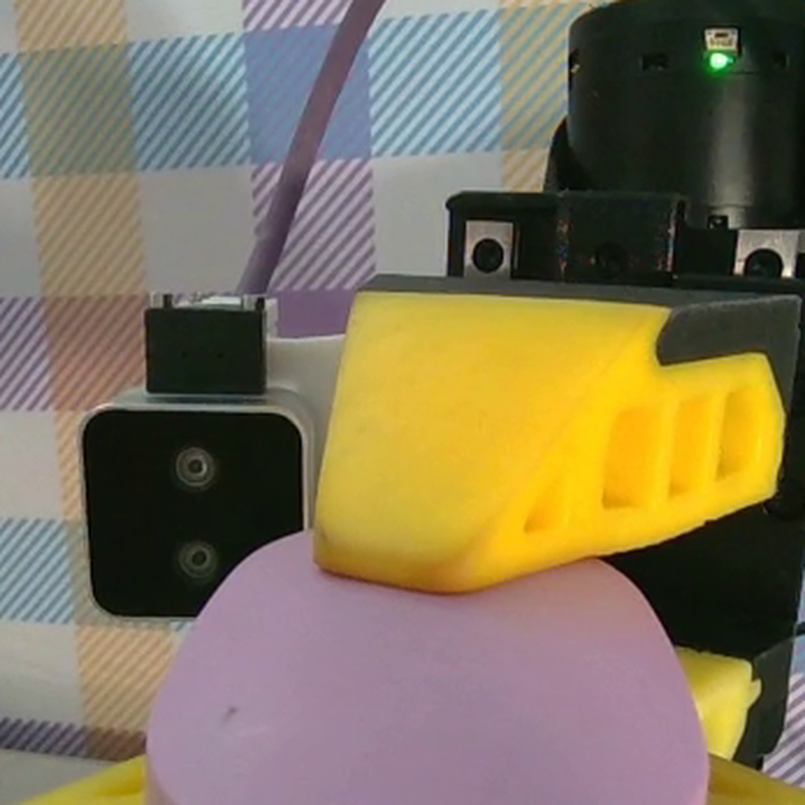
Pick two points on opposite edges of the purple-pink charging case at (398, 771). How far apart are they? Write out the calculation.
Real span ≈ 3.7 cm
Endpoints: (149, 771), (706, 771)
Span in pixels = 706 − 149 = 557 px
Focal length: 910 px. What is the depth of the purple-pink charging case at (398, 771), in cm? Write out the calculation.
Depth = focal length × real span / span in pixels = 910 × 3.7 / 557 = 6.0 cm
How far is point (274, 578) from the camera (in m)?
0.080
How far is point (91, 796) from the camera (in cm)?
7.6
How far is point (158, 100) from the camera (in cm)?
64.4
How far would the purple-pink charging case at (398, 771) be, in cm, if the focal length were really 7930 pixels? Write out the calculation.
Depth = focal length × real span / span in pixels = 7930 × 3.7 / 557 = 52.7 cm
